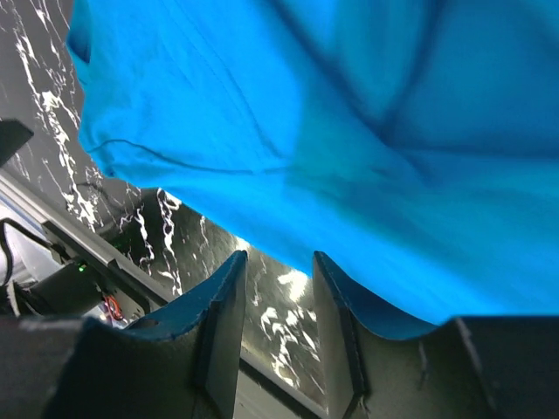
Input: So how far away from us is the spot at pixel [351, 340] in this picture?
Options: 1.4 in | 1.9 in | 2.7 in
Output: 2.7 in
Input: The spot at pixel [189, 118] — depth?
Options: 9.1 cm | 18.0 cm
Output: 18.0 cm
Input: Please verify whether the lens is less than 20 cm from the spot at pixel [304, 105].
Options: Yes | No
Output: Yes
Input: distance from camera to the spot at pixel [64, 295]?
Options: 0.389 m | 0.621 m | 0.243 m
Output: 0.389 m
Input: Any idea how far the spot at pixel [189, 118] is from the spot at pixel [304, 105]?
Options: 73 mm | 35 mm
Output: 73 mm
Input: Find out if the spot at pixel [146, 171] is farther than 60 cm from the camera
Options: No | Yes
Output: No
